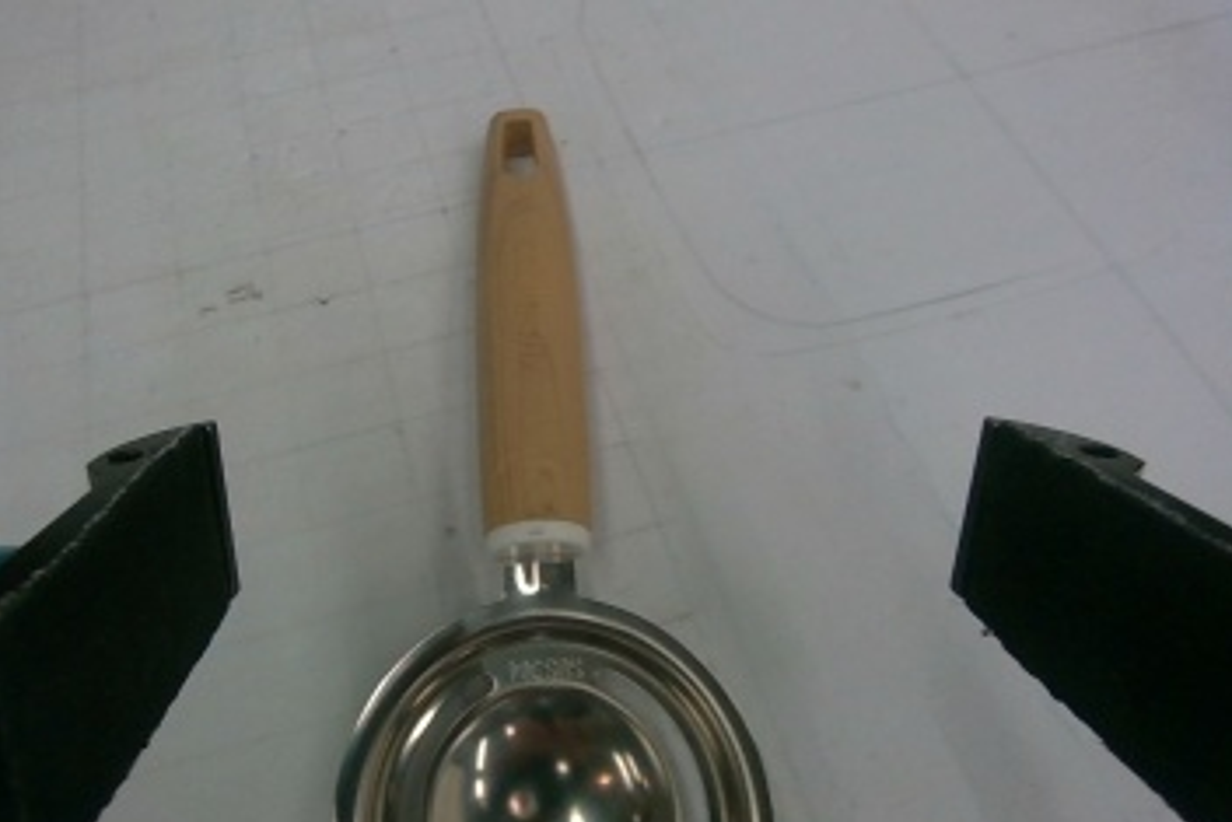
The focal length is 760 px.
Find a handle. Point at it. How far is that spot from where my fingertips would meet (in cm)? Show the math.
Where the fingertips would meet: pixel (570, 463), depth ≈ 11.2 cm
Handle: pixel (533, 397), depth ≈ 15.4 cm
Forward = object depth − fingertip depth = 15.4 − 11.2 = 4.2 cm
Right of the fingertips ≈ -0.4 cm
Down from the fingertips ≈ -1.1 cm
Straight-line distance = √(forward² + right² + down²) = √(4.2² + (-0.4)² + (-1.1)²) = 4.4 cm
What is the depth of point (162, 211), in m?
0.204
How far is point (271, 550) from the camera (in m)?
0.160
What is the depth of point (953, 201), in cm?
19.5
